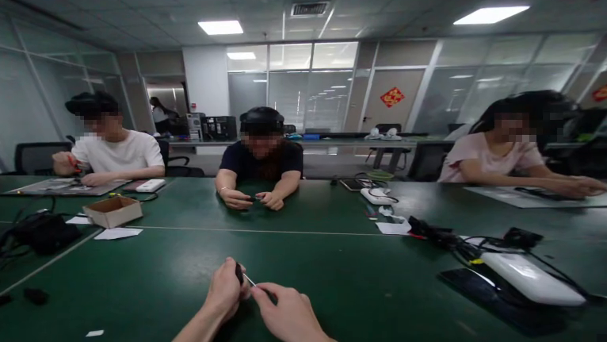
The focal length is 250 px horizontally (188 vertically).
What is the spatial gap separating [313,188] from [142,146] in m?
0.987

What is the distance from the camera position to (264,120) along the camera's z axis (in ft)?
3.404

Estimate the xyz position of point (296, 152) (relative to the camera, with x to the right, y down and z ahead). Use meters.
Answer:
(-0.044, -0.113, 1.248)

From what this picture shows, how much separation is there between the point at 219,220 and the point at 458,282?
24.10 inches

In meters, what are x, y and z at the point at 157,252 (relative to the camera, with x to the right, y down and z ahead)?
(-0.356, 0.258, 0.513)

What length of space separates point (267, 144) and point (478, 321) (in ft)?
3.034

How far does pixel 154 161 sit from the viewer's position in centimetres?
127.3

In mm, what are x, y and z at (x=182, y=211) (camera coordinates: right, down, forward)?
(-406, 173, 757)

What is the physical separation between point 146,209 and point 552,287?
1019mm

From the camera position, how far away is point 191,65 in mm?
5275

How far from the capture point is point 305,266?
19.59 inches

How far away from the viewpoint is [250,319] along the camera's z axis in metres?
0.331

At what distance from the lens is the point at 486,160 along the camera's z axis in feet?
5.083

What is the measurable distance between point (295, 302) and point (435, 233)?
52.0cm

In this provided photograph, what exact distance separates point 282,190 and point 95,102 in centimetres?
101.8

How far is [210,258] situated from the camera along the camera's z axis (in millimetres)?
510

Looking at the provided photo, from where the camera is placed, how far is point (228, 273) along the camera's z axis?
1.152ft

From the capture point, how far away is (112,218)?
1.938 ft
